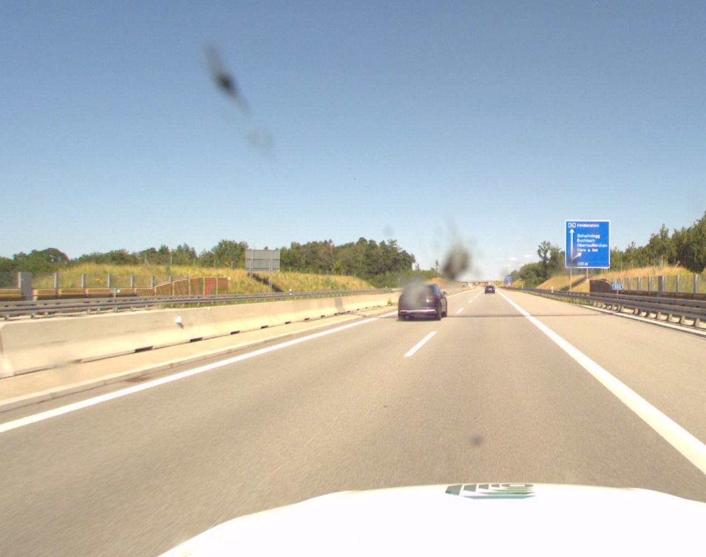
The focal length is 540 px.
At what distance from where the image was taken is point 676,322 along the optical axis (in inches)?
653

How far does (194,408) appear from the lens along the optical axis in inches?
295

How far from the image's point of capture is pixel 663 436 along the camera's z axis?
4.83m

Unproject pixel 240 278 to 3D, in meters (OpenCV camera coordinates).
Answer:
(-10.94, -0.04, 60.85)

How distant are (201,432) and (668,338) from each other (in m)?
11.7

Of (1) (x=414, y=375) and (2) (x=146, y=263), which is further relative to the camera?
(2) (x=146, y=263)

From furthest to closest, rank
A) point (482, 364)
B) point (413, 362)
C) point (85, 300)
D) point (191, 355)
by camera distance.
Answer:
point (85, 300) > point (191, 355) > point (413, 362) > point (482, 364)

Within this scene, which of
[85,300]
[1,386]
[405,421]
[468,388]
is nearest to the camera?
[405,421]

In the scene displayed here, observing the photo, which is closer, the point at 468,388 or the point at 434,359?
the point at 468,388

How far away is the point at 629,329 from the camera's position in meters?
15.4

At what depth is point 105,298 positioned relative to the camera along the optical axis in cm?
3519

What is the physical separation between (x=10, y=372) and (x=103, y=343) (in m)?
2.12

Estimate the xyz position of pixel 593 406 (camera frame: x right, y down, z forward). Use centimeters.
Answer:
(294, 156, 610)

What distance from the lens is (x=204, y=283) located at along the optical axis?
45486mm

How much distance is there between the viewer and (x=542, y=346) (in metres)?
12.1

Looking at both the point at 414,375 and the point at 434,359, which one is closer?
the point at 414,375

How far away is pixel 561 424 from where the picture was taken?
214 inches

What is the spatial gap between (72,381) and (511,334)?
1072 centimetres

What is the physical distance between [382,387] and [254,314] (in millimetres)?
10637

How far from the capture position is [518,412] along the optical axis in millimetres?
6087

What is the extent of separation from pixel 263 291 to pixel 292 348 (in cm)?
4859

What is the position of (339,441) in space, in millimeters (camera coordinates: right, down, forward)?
(-81, 1580, 5458)

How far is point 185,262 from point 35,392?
5748 centimetres
